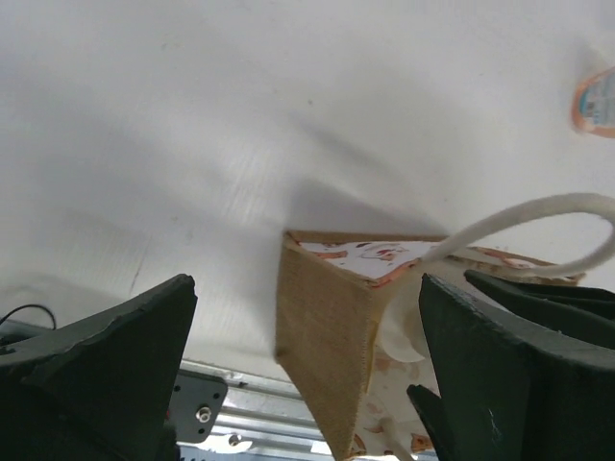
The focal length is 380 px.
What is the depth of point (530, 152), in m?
0.464
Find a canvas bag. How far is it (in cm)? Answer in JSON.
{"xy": [333, 306], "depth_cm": 27.7}
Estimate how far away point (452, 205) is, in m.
0.437
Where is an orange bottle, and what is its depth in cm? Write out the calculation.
Location: (594, 96)
Edge pixels: (593, 77), (593, 133)
Size in pixels = 133 - 77 = 56 px
Real size ~ 6.7 cm
Depth = focal length * real size / size in pixels = 380 * 6.7 / 56 = 45.5 cm
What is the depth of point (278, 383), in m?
0.404
